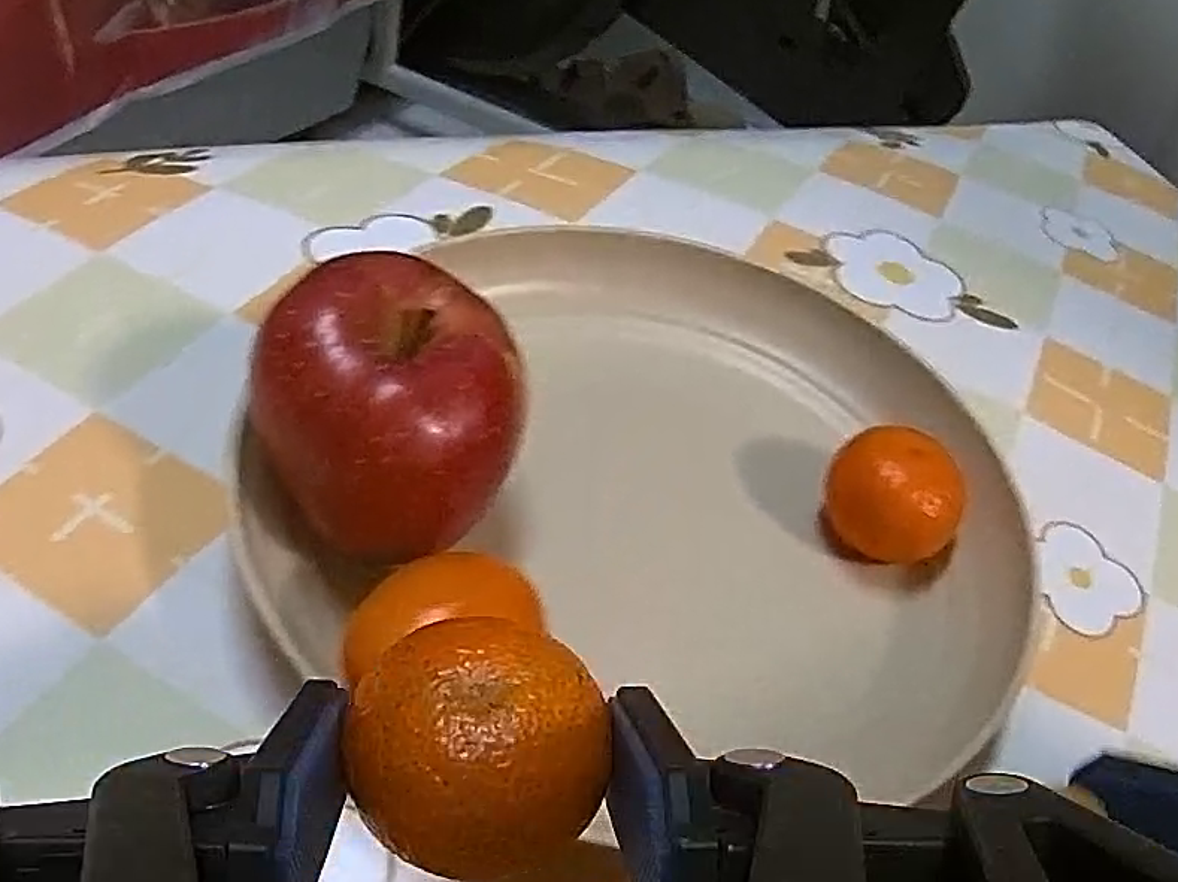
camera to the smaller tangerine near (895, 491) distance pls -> about 10.3 inches
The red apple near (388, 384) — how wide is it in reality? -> about 2.3 inches
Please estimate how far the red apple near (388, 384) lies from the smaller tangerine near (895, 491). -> about 5.0 inches
